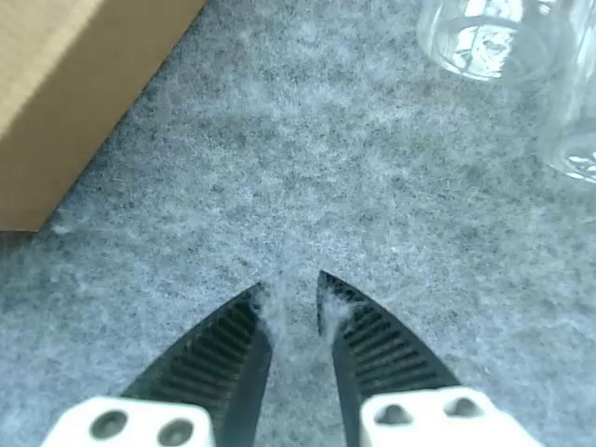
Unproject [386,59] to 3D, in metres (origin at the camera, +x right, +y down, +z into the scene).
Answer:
(0.029, -0.053, 0.136)

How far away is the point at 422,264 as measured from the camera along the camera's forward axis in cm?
13.2

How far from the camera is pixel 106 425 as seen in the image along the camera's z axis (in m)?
0.076

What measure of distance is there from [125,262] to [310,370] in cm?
6.8

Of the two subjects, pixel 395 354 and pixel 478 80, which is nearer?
pixel 395 354

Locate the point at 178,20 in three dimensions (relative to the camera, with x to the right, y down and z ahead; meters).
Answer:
(-0.037, -0.062, 0.130)

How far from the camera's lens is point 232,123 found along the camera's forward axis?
137mm

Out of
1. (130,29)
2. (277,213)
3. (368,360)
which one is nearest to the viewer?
(368,360)

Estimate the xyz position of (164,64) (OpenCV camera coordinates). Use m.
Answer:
(-0.043, -0.052, 0.138)

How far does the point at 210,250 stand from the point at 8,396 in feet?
0.260

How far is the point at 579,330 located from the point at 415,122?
0.267 ft

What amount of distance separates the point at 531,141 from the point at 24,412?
0.595 feet

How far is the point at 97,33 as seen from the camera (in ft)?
0.340

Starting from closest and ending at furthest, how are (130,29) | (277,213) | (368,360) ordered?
(368,360)
(130,29)
(277,213)

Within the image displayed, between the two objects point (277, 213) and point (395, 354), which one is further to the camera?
point (277, 213)

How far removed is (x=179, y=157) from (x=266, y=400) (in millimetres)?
82

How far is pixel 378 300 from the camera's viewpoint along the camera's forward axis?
0.132m

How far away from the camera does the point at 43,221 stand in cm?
13.5

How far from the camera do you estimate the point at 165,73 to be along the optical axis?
0.454 ft

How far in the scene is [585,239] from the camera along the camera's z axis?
0.429 ft

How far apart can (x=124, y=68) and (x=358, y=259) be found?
0.090m

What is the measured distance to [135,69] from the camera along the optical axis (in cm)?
12.7
